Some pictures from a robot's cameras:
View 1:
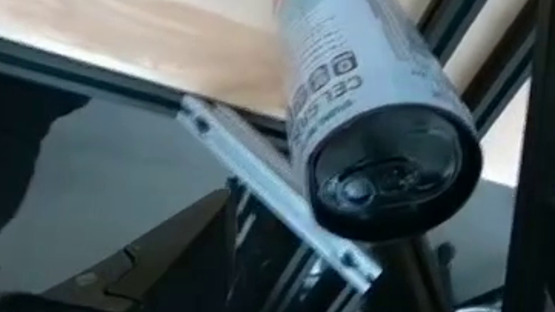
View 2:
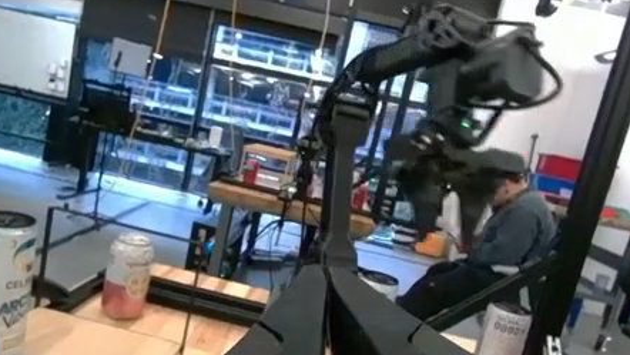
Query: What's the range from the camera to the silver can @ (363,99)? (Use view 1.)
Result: 12.6 centimetres.
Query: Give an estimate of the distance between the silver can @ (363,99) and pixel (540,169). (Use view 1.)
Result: 6.7 centimetres.
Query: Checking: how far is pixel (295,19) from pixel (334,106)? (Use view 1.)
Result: 6.5 centimetres.
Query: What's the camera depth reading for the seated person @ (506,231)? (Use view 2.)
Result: 228.3 centimetres.
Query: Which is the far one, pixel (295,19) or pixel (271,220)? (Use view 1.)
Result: Pixel (271,220).
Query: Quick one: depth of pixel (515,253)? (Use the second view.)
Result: 227.6 centimetres.
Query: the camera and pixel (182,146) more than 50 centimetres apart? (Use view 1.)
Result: No.
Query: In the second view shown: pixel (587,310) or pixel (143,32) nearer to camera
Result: Pixel (587,310).
